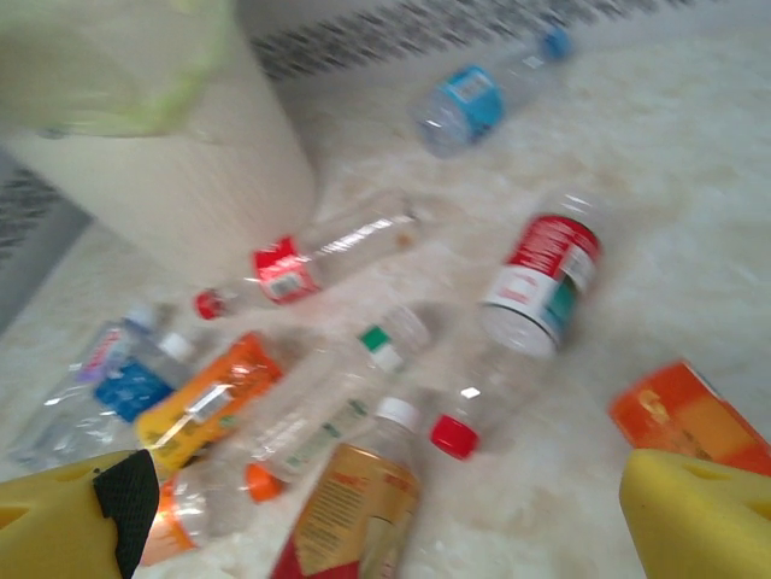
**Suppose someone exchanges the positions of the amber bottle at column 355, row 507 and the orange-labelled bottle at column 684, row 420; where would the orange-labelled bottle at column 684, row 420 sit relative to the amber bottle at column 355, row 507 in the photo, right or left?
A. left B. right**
A.

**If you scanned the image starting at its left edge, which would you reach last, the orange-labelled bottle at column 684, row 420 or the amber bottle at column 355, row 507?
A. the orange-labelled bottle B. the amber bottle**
A.

